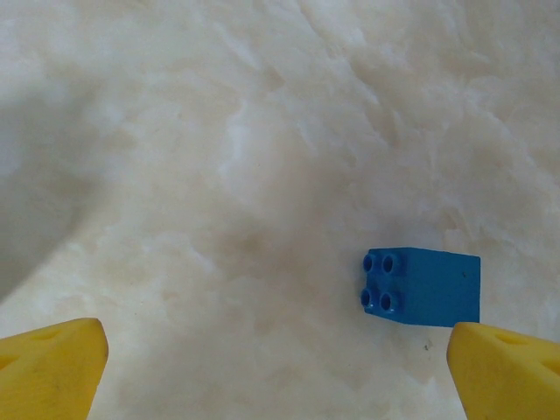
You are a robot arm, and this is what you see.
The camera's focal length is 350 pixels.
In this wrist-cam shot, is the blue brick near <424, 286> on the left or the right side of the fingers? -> I'm going with right.
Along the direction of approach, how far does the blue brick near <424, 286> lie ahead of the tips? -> Estimated 1.8 inches.
